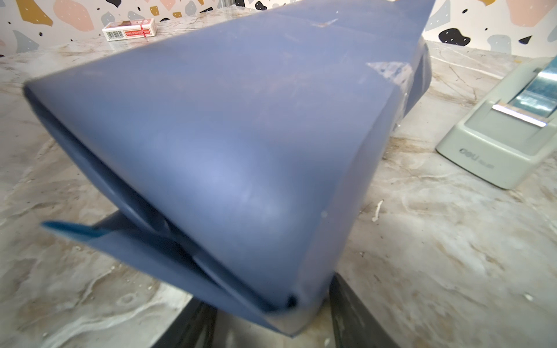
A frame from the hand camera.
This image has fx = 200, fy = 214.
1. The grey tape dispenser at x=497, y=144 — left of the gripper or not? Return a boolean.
false
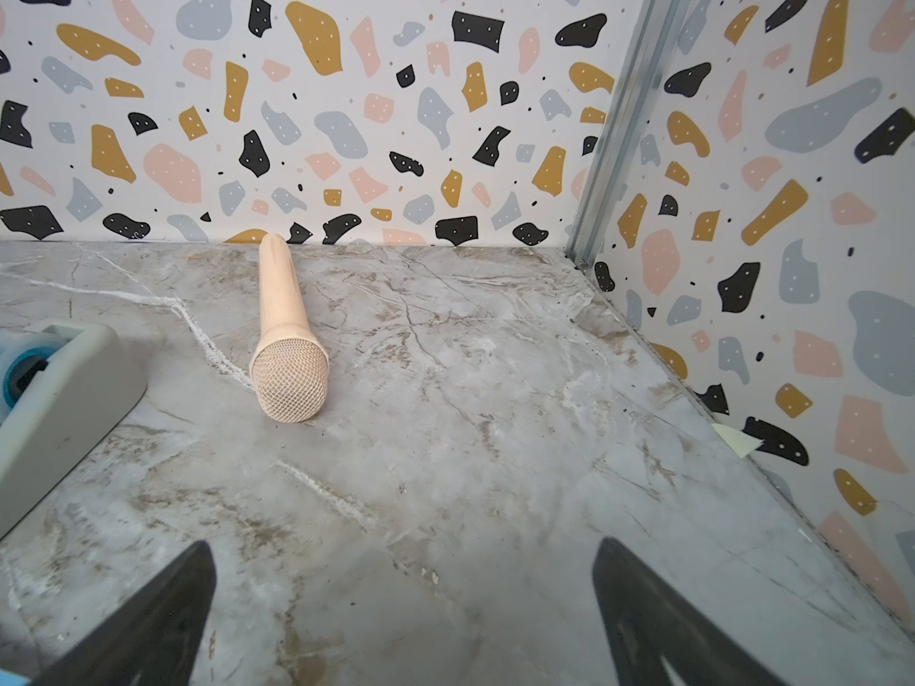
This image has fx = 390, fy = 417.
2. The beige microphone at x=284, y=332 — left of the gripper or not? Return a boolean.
true
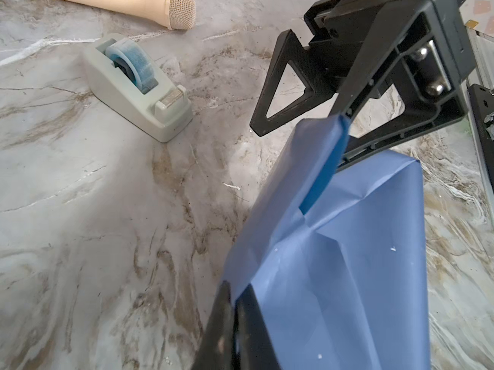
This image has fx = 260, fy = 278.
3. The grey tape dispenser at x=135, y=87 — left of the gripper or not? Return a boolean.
true
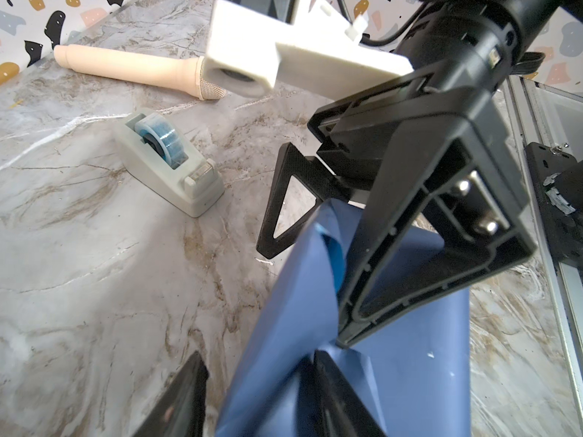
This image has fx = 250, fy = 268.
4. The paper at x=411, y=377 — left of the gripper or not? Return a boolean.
false
